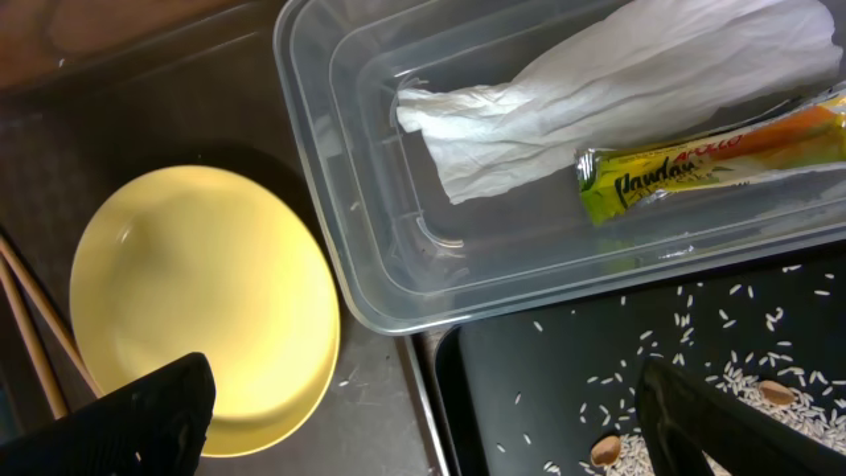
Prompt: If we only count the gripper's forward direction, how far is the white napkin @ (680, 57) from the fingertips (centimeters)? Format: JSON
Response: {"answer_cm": 15.8}

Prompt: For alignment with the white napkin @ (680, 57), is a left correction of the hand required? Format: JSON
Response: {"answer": false}

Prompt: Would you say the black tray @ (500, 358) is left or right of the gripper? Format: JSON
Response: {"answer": "right"}

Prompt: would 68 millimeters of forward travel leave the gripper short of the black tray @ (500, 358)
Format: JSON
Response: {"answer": true}

